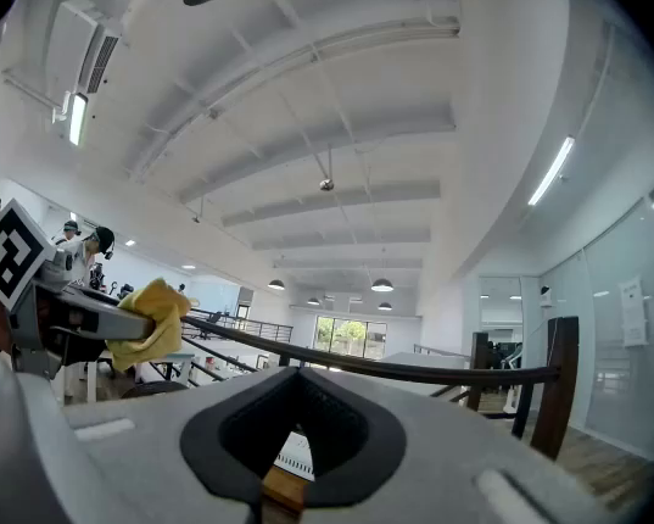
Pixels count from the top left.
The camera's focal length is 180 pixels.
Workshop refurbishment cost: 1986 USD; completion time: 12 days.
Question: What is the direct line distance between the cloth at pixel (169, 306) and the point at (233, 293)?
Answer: 20.4 feet

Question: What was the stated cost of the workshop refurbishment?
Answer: 1986 USD

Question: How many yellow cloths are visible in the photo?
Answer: One yellow cloth

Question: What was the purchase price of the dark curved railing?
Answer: The photo cannot show its price.

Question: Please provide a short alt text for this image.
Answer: A wide-angle view of a bright indoor space with a white ceiling, hanging lamps and a dark curved railing.

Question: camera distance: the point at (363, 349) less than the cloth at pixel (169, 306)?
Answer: Nope

